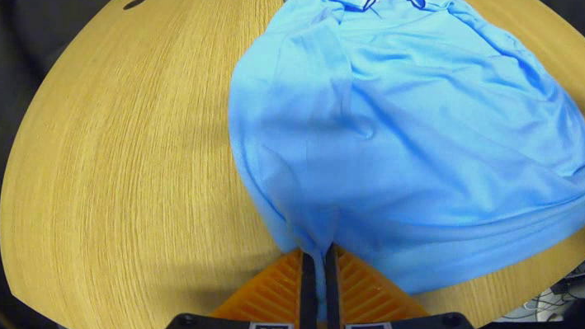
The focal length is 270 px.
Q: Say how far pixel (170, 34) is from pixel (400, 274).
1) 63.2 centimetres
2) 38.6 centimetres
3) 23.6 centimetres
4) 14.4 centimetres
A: 2
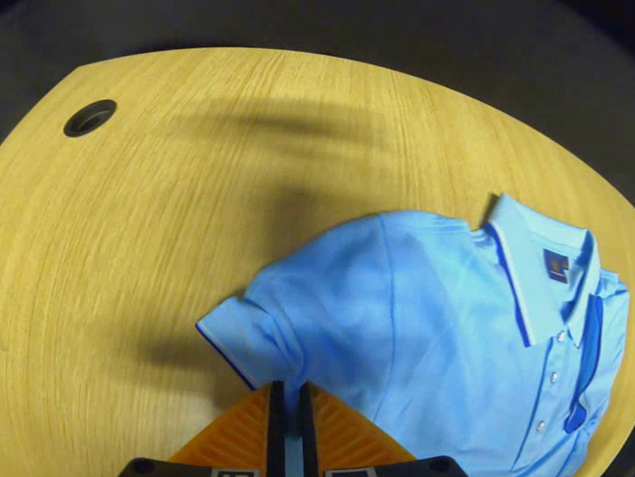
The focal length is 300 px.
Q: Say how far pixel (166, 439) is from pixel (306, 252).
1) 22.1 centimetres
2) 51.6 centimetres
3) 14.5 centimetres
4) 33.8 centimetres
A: 3
